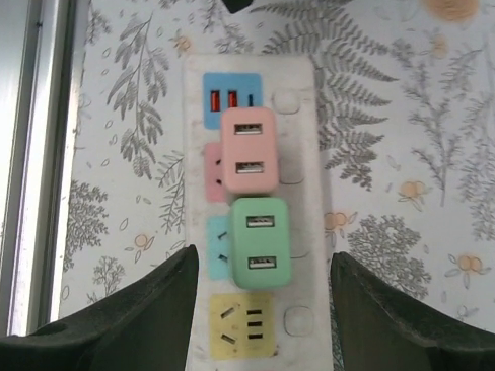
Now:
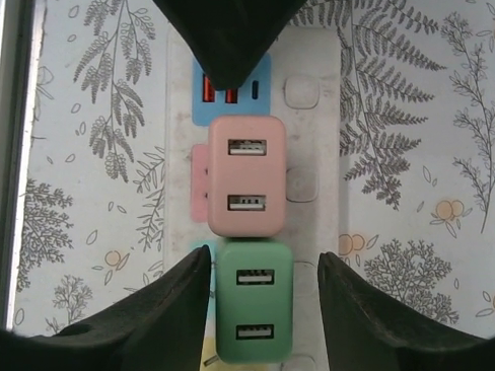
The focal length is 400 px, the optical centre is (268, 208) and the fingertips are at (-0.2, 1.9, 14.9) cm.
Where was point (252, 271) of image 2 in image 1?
[258, 217]
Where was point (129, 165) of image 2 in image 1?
[152, 166]
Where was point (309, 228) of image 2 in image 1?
[300, 203]
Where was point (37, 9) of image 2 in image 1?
[75, 55]
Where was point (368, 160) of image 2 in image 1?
[343, 153]
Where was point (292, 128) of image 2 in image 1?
[281, 128]
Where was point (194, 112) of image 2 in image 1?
[205, 118]
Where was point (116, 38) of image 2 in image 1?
[139, 70]
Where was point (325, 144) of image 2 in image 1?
[307, 139]
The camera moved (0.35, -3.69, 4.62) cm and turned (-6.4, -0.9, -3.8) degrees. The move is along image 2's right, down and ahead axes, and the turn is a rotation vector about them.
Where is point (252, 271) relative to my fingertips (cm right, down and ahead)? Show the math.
Same point in image 1: (258, 217)
Lens distortion: small
With the camera's turn undone = (258, 217) rotated by (6.4, 0.9, 3.8) degrees = (265, 172)
Shift in y = 172 − 271 = -99 px
Pixels from centre = 172 − 208 = -36 px
Depth = (focal length × move down − pixels from centre × move ahead) / shift = (400 × (-3.69) − (-36) × 4.62) / (-99) = (-1476 − (-166.32)) / (-99) = -1309.68 / (-99) = 13.2 cm
Right of the camera = (x − centre x) × depth / focal length = (252 − 268) × 13.2 / 400 = -0.5 cm
Down from the camera = (y − centre y) × depth / focal length = (271 − 208) × 13.2 / 400 = 2.1 cm
From the fingertips = (right, down, depth) − fingertips = (-0.5, 2.1, 13.2) − (-0.2, 1.9, 14.9) = (-0.3, 0.2, -1.7) cm
Would the fingertips close on that exact spot? maybe
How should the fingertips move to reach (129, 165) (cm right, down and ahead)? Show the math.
Same point in image 1: (152, 166)
Lens distortion: small
With the camera's turn undone = (152, 166) rotated by (6.4, 0.9, 3.8) degrees = (161, 113)
Shift in y = 113 − 165 = -52 px
Pixels from centre = 113 − 208 = -95 px
Depth = (focal length × move down − pixels from centre × move ahead) / shift = (400 × (-3.69) − (-95) × 4.62) / (-52) = (-1476 − (-438.9)) / (-52) = -1037.1 / (-52) = 19.9 cm
Right of the camera = (x − centre x) × depth / focal length = (129 − 268) × 19.9 / 400 = -6.9 cm
Down from the camera = (y − centre y) × depth / focal length = (165 − 208) × 19.9 / 400 = -2.1 cm
From the fingertips = (right, down, depth) − fingertips = (-6.9, -2.1, 19.9) − (-0.2, 1.9, 14.9) = (-6.7, -4.0, 5.0) cm
Would the fingertips close on that exact spot? no
